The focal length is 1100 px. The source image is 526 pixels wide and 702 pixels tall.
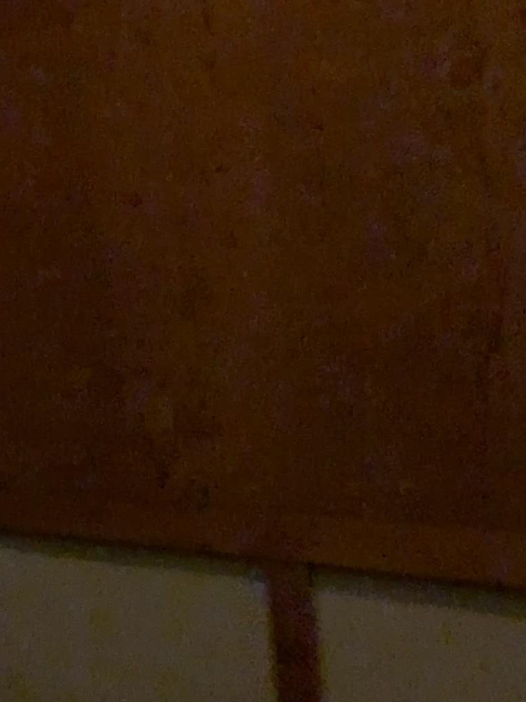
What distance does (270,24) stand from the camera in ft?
7.06

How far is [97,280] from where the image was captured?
251 centimetres

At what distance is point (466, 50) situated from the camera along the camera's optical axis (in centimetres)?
191

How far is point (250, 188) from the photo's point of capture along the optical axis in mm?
2221

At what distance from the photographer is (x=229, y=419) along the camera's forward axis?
7.59 feet

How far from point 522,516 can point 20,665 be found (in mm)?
1560

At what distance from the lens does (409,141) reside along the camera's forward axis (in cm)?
199

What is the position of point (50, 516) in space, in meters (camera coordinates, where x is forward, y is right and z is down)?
(2.71, -0.53, 0.41)

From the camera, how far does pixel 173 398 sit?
2.41 m

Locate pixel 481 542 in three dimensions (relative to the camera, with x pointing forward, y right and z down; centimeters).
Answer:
(199, 39, 34)

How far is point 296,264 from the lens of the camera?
2.17 m

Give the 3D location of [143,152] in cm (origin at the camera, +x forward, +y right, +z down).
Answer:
(239, -26, -43)

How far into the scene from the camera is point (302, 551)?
224 cm
